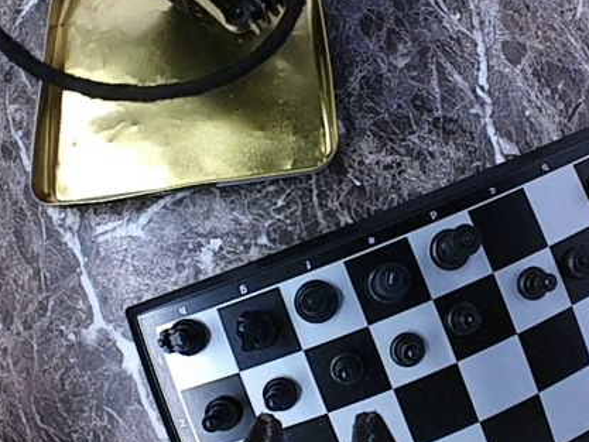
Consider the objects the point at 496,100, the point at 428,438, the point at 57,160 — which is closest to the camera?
the point at 428,438

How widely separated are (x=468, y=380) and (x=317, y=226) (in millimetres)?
105

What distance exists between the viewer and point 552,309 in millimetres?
205

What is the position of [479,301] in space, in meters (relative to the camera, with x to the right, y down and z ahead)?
(0.085, 0.038, 0.210)

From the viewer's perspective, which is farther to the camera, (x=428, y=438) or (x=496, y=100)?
(x=496, y=100)

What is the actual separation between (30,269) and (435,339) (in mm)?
225

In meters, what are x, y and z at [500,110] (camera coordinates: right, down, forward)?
(0.111, -0.059, 0.241)

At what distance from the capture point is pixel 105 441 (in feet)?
0.768

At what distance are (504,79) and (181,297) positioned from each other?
0.677ft

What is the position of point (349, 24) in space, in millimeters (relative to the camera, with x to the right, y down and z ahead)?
(31, -112, 259)

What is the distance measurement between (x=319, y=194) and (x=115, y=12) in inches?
7.04

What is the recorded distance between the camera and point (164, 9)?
27.3 cm

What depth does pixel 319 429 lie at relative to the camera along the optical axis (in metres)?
0.209

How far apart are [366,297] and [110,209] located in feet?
0.477

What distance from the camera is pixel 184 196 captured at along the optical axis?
25.2 centimetres

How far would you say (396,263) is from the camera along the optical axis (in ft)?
0.709

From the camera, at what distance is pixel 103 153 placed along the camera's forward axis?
0.260m

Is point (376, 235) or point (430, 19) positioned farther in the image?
point (430, 19)

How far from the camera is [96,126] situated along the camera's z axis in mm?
263

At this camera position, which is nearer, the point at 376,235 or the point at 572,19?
the point at 376,235

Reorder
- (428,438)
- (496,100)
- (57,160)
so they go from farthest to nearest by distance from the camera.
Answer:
(57,160), (496,100), (428,438)

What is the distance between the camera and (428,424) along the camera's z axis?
203 mm

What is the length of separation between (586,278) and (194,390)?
0.196m
